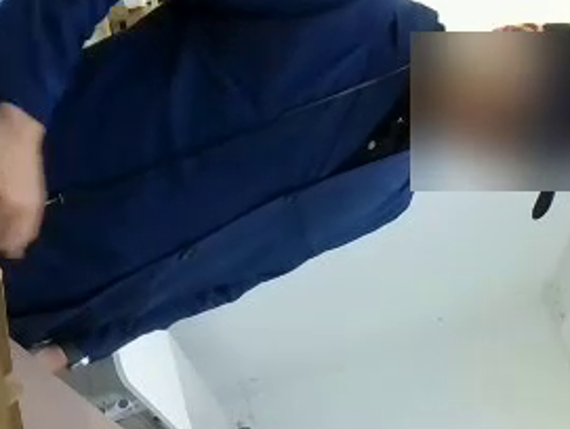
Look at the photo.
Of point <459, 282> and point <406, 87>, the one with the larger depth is point <459, 282>.
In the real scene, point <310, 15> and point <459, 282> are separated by 3.216 m, point to point.
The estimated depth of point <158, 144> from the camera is 0.839 m.
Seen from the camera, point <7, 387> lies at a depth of 0.629 m.
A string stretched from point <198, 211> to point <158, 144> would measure 0.091 m.
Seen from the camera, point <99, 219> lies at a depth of 0.855 m.
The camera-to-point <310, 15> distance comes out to 0.818 m.
